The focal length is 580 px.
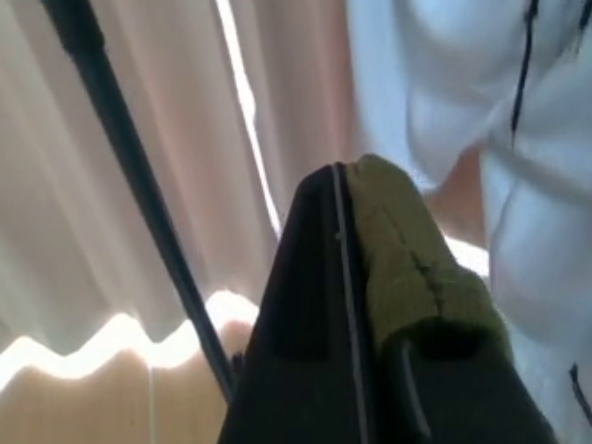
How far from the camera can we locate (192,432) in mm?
940

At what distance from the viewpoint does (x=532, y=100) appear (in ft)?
1.464

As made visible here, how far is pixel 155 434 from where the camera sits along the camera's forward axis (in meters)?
0.950

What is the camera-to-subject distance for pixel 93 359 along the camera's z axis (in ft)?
3.480

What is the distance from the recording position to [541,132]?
459mm

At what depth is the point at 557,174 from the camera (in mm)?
476
